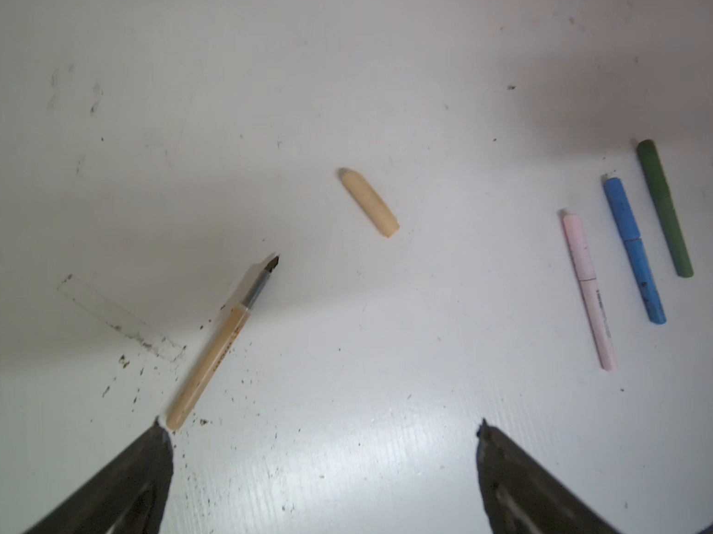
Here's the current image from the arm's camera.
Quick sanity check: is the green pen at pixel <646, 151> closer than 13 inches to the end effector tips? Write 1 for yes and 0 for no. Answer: 0
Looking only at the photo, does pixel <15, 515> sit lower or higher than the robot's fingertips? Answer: lower
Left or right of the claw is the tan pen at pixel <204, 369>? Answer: left
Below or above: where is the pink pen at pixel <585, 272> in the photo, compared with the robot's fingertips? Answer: above
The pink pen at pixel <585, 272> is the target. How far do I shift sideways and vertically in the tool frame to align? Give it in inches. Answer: right 9.7, then down 1.7
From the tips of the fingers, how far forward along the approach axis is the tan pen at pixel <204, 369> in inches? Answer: 3.6
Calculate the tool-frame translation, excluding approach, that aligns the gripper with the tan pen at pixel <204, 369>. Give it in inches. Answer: left 3.0, then down 2.3
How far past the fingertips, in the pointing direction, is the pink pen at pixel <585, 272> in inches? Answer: 7.6
